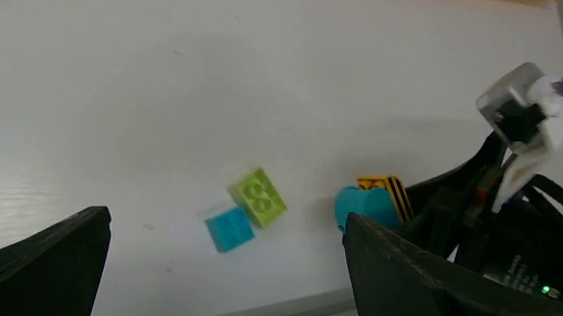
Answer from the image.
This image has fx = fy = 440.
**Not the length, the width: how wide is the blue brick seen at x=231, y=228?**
A grasp on the blue brick seen at x=231, y=228 requires a jaw opening of about 3.4 cm.

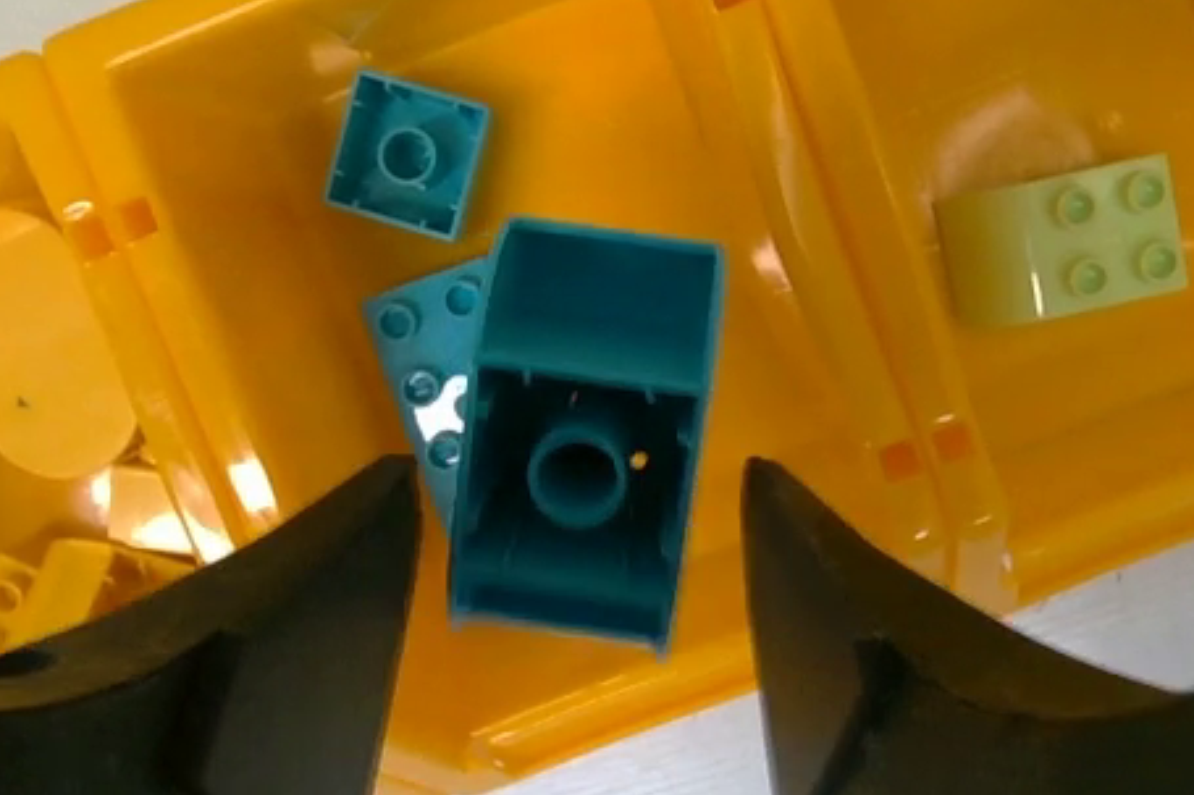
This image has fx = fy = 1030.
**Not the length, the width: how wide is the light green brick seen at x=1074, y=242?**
A grasp on the light green brick seen at x=1074, y=242 requires a jaw opening of about 3.1 cm.

